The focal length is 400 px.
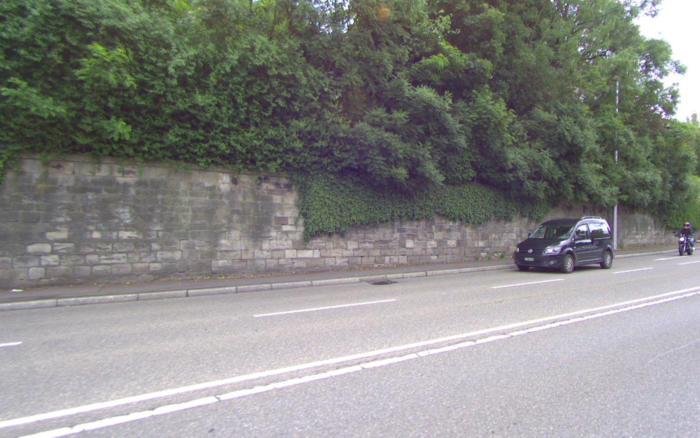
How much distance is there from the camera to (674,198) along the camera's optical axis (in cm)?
2734

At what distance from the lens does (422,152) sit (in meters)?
13.5

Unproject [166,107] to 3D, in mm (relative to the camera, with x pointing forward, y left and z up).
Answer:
(9682, 4433, 2584)

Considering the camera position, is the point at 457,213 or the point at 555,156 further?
the point at 555,156

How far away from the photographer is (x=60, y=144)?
9.56m

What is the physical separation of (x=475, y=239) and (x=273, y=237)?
8.83 meters

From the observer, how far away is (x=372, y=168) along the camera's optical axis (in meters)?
12.5

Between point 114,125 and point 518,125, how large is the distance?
1493 cm

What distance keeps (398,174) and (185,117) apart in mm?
6477

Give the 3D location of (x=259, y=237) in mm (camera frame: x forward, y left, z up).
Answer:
(11603, 2595, -507)

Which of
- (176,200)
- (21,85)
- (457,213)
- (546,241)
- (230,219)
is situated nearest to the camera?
(21,85)

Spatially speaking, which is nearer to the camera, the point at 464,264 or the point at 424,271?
the point at 424,271

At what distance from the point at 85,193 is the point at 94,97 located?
2.16m

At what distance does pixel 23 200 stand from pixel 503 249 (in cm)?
1646

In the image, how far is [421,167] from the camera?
13426 mm

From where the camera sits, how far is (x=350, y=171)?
13.1 m

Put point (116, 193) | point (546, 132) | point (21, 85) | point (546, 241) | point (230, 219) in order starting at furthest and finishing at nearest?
point (546, 132) → point (546, 241) → point (230, 219) → point (116, 193) → point (21, 85)

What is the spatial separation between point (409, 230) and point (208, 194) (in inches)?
279

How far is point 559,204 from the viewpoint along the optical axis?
803 inches

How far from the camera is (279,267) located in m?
11.8

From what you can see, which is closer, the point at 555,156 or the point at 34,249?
the point at 34,249

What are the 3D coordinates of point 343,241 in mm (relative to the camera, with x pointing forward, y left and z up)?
(13080, 234, -709)

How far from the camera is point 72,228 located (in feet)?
30.7
